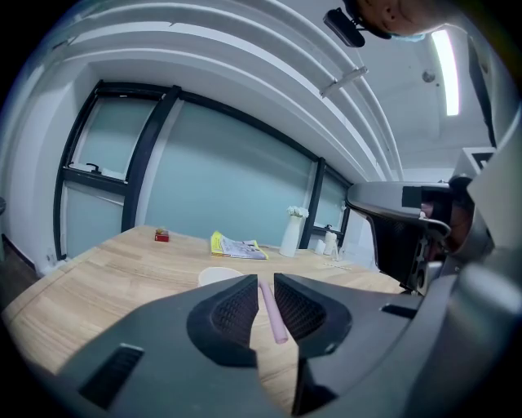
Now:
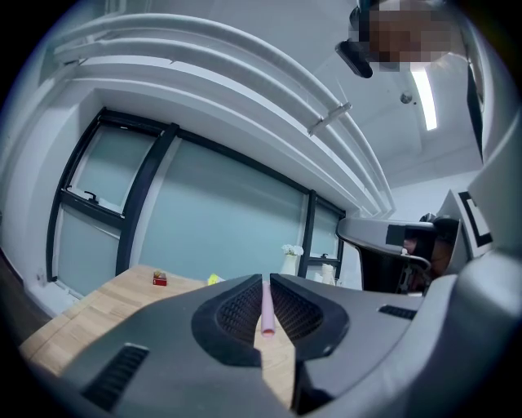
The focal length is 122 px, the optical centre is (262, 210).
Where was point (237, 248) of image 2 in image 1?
[242, 211]
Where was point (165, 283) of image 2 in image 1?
[167, 239]
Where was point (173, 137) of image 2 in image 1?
[175, 100]
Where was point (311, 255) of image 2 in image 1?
[316, 224]
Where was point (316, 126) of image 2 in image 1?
[329, 87]
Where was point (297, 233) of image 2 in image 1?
[303, 200]
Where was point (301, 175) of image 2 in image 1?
[310, 141]
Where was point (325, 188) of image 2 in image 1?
[335, 157]
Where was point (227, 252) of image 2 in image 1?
[232, 215]
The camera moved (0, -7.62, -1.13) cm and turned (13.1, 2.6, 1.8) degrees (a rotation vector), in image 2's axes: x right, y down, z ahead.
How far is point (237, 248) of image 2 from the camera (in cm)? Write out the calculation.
In image 1: (242, 211)
Lens distortion: small
Without the rotation = (242, 211) rotated by (-13.1, -2.6, -1.8) degrees = (236, 240)
Parallax in y = 240 - 248 = -8 px, too small to triangulate
Estimated depth ≈ 103.0 cm
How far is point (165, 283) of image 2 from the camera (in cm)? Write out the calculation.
In image 1: (167, 239)
Lens distortion: too large to triangulate
Estimated depth ≈ 37.5 cm
